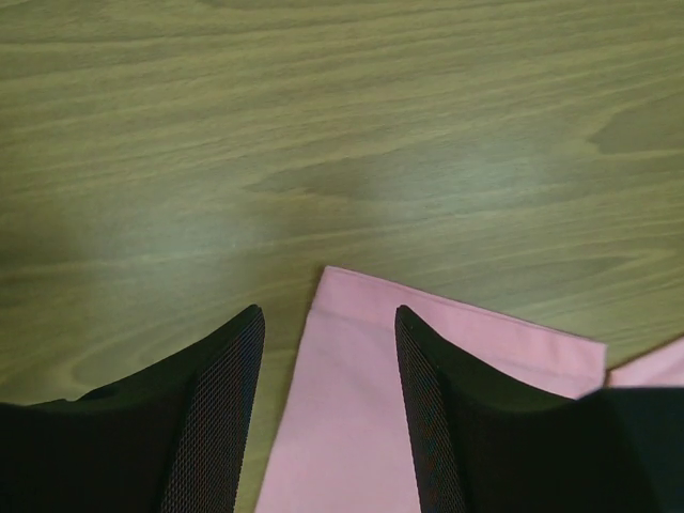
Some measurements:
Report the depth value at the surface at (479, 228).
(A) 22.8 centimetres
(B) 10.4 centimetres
A
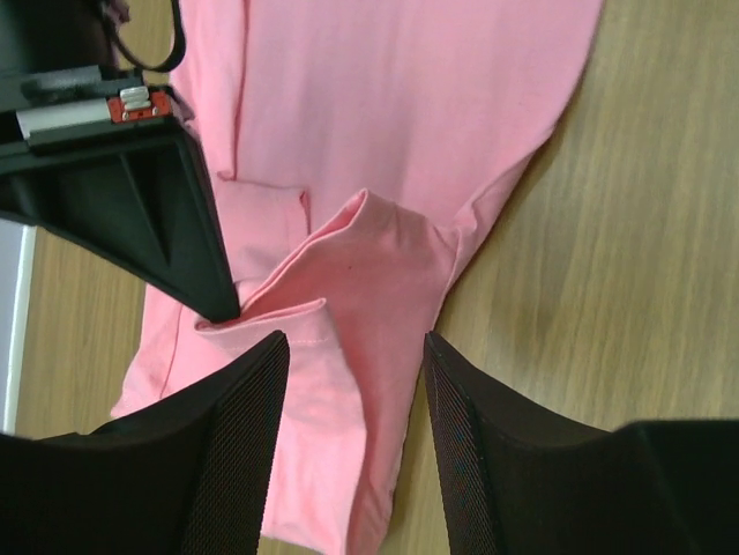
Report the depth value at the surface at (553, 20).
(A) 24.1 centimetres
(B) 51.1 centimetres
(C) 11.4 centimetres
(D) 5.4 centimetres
A
